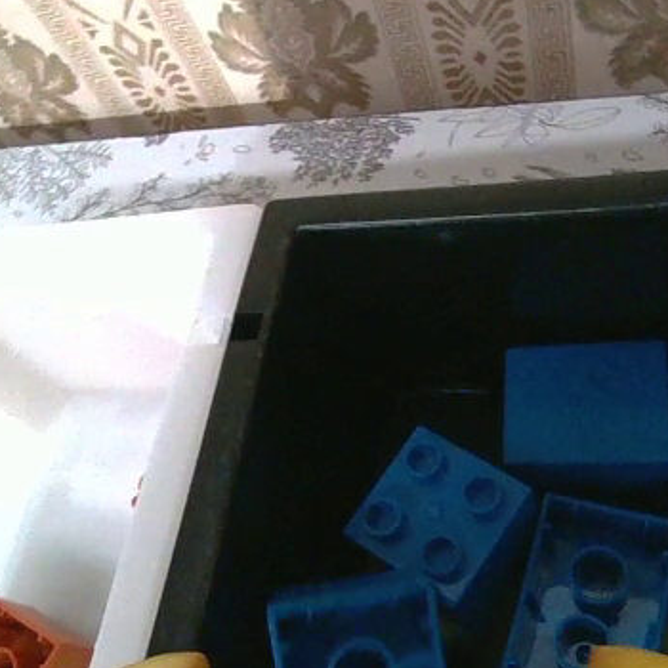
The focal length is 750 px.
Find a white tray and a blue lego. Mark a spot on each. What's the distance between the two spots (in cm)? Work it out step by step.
White tray: pixel (0, 376), depth ~ 23.7 cm
Blue lego: pixel (600, 575), depth ~ 16.7 cm
Gap across the image ~ 17.8 cm
Depth gap = 23.7 - 16.7 = 7.0 cm
Straight-line distance = sqrt(gap across the image**2 + depth gap**2) = sqrt(17.8**2 + 7.0**2) = 19.1 cm
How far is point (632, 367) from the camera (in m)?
0.176
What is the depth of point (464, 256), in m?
0.163
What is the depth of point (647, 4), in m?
0.245
